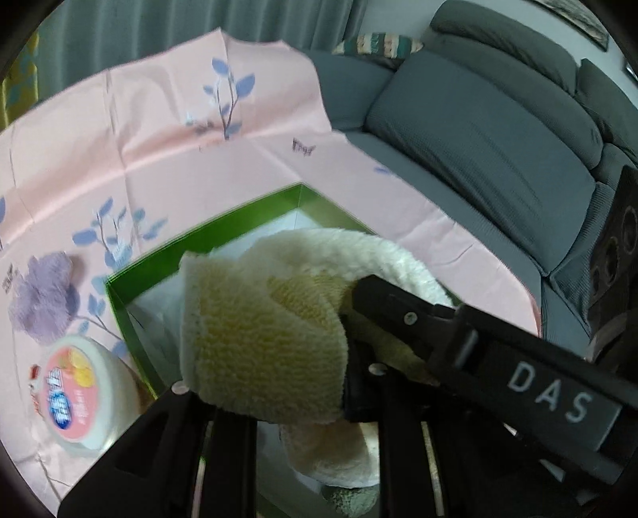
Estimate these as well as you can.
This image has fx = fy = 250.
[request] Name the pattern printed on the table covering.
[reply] Blue leafy sprigs and butterflies
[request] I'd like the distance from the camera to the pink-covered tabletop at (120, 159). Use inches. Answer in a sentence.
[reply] The distance between the camera and the pink-covered tabletop at (120, 159) comes out to 12.3 inches.
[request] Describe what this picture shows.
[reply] A black gripper holds a pale yellow cloth over a green-edged box of cloths on a pink-covered table, with a white tub and a fluffy purple item beside it and a sofa behind.
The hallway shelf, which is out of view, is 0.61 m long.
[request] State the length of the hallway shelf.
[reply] 0.61 m
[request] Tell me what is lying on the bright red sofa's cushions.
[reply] The sofa is dark grey-green rather than bright red.
